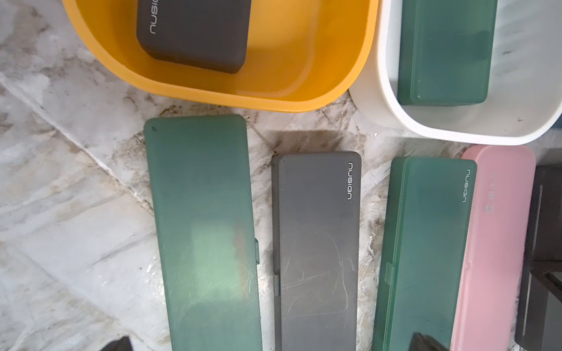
distance the spot at pixel (177, 270) to the spot at pixel (498, 51) (centimetres) ... 32
distance camera to the spot at pixel (34, 98) (centimetres) ... 18
the spot at pixel (233, 7) depth estimate (centimetres) ... 18
true distance the spot at pixel (410, 287) to the spot at pixel (34, 98) (centimetres) ... 32
camera depth of the spot at pixel (397, 308) (centimetres) ... 25
the spot at pixel (498, 51) camera range (centimetres) ... 26
